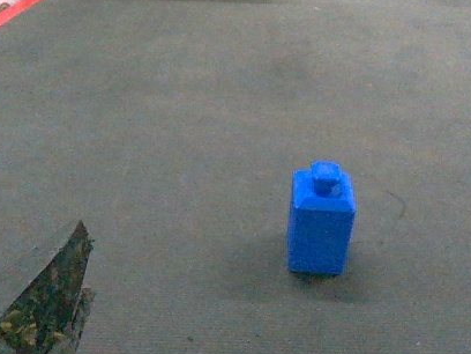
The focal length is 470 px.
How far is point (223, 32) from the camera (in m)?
0.870
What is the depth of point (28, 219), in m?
0.419
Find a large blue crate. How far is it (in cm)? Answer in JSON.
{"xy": [323, 199], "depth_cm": 34.3}
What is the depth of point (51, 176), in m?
0.475
